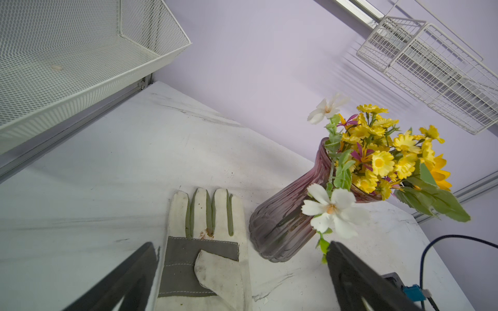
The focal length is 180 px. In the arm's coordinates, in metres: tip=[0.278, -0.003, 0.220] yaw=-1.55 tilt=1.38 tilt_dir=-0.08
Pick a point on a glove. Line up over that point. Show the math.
Glove: at (207, 215)
Going straight down, the gripper lands: below the image
Error right in the image: about 0.023 m
Error up in the image: about 0.143 m
Image right, in the arm's axes = (cos(yaw), sin(yaw)) = (cos(-1.55), sin(-1.55)) = (0.021, -1.000)
Image up, in the arm's axes = (-sin(yaw), cos(yaw)) = (1.000, 0.021)
Move = error right * image right + error up * image up = 0.023 * (0.021, -1.000) + 0.143 * (1.000, 0.021) = (0.143, -0.020) m
Goal = tip + move = (0.278, -0.003) + (0.143, -0.020) = (0.421, -0.023) m
Distance to move = sqrt(0.143^2 + (-0.020)^2) = 0.144 m
Already lined up (within 0.02 m)? 0.144 >= 0.02, so no
